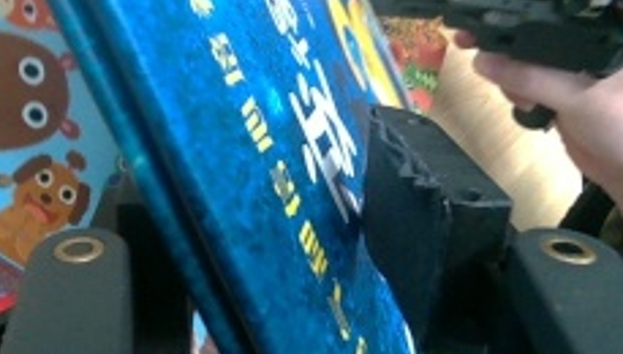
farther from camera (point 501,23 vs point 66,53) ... Point 501,23
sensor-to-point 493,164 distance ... 17.5 inches
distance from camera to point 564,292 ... 2.8 inches
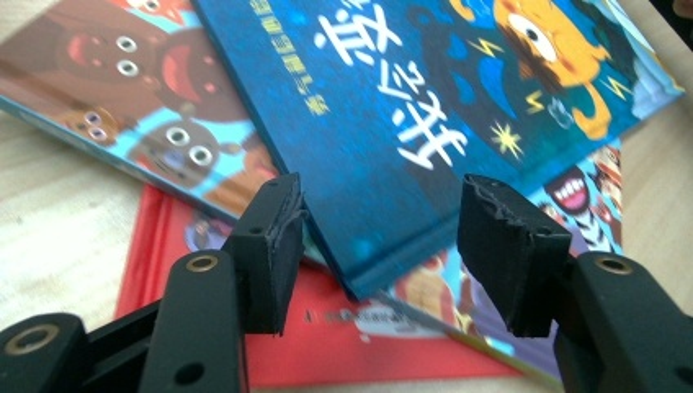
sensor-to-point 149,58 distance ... 4.8 inches
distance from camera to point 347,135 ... 4.8 inches
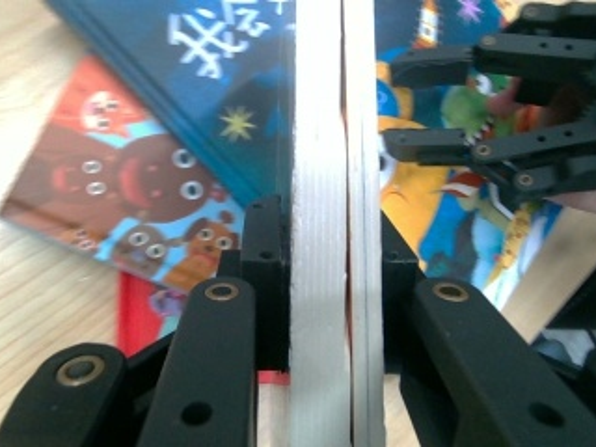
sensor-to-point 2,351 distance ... 6.9 inches
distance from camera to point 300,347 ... 2.8 inches
